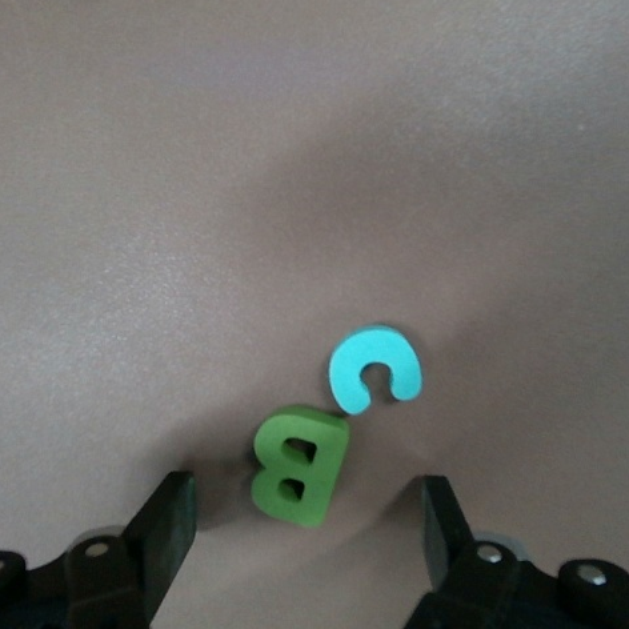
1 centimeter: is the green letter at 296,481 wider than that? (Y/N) Y
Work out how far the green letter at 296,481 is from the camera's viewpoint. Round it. approx. 15 centimeters
